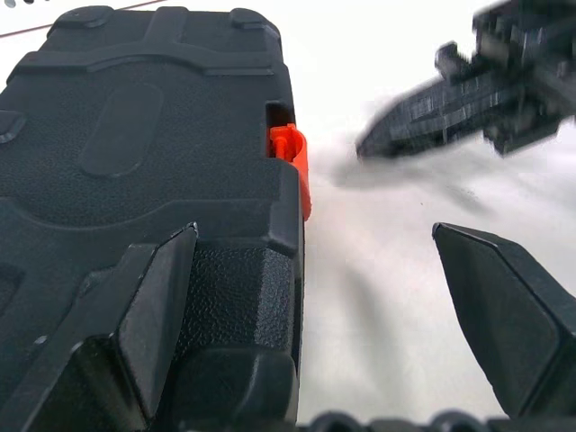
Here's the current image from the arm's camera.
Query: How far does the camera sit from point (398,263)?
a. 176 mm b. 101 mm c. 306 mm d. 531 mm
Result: a. 176 mm
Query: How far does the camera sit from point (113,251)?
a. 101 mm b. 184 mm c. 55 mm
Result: a. 101 mm
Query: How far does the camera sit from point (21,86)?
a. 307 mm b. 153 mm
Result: b. 153 mm
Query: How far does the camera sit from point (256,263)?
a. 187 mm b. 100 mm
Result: b. 100 mm
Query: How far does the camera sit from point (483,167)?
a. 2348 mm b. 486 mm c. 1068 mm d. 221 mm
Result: d. 221 mm
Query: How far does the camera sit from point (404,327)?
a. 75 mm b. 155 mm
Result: b. 155 mm
